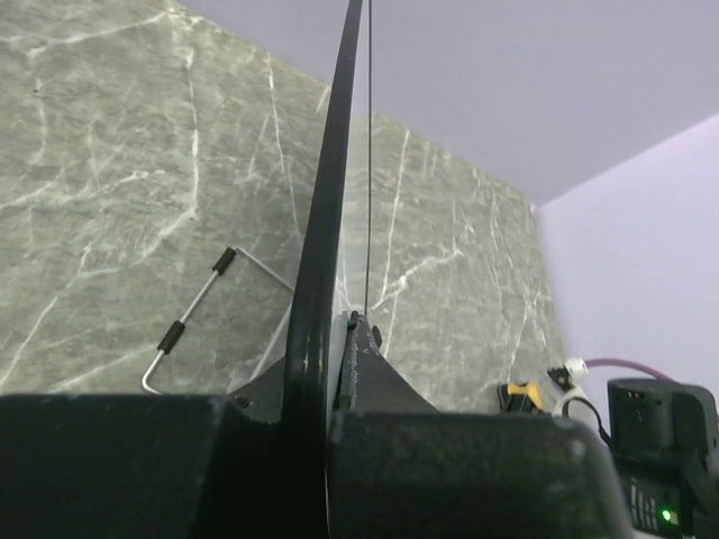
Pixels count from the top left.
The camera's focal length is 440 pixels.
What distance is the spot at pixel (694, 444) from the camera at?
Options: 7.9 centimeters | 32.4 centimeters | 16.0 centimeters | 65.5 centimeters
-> 32.4 centimeters
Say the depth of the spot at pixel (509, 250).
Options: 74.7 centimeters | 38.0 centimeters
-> 74.7 centimeters
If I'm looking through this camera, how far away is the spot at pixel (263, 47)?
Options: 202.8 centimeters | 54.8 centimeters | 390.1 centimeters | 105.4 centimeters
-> 54.8 centimeters
